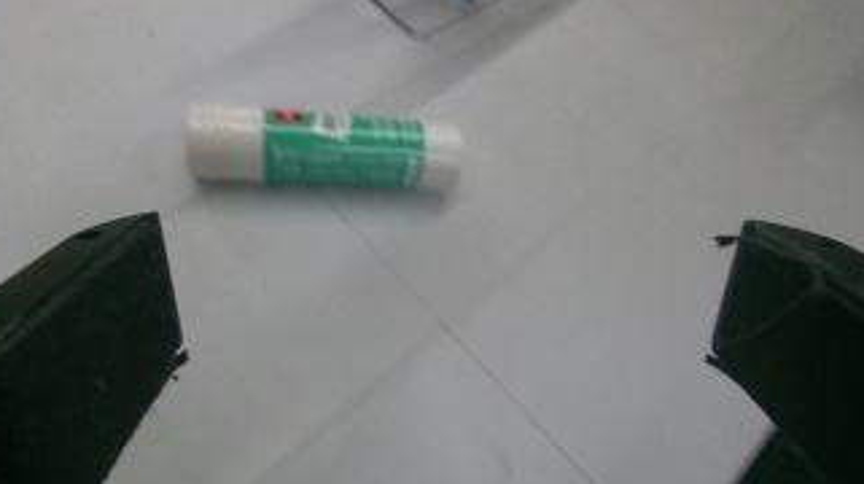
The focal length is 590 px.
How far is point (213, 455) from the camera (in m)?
0.172
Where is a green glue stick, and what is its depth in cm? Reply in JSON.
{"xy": [254, 143], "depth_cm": 19.9}
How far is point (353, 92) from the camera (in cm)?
24.5
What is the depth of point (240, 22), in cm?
25.0
